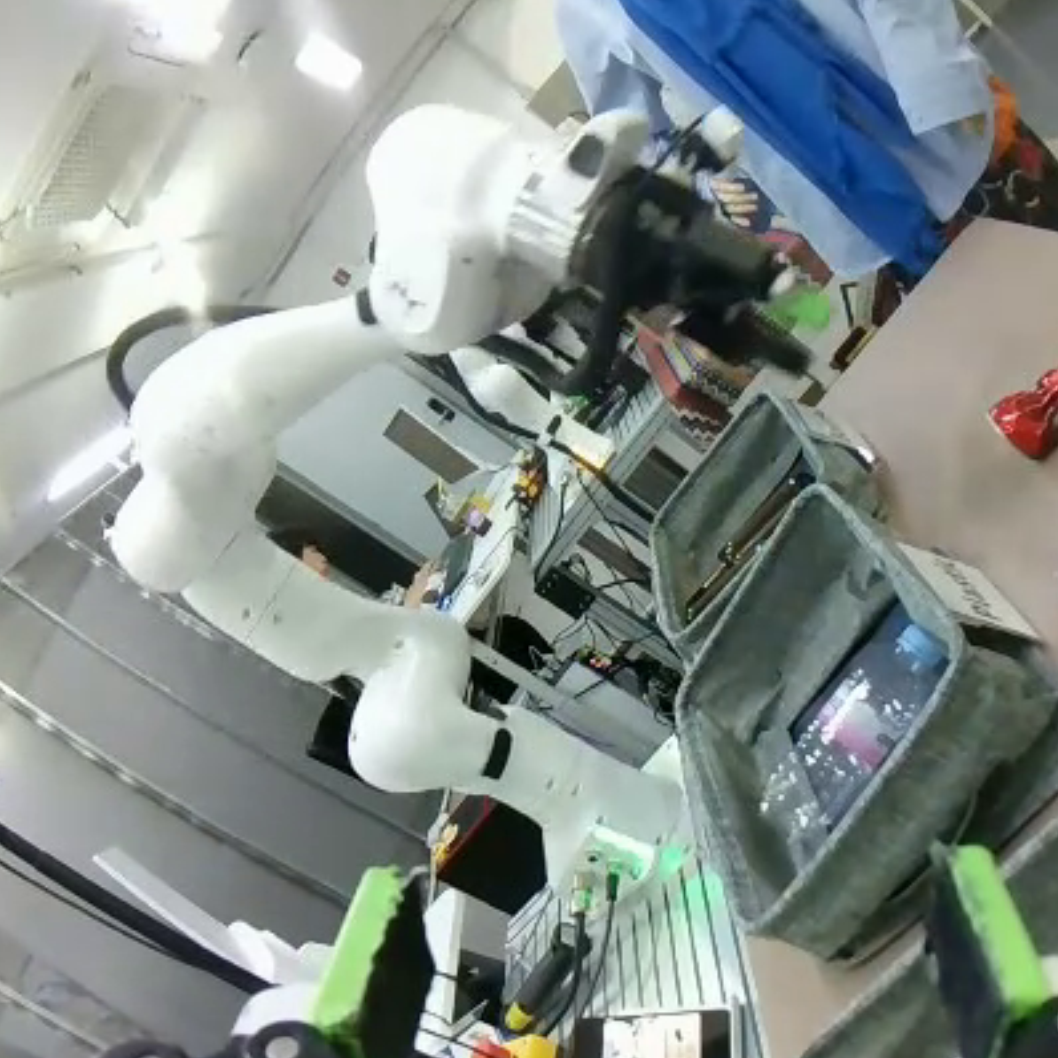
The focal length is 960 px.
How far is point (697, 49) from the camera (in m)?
1.043
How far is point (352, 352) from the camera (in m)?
0.688
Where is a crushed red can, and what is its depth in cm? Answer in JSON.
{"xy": [1027, 416], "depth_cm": 66.9}
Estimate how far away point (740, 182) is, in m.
1.269
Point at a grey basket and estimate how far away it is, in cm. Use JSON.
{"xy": [708, 522], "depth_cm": 112.4}
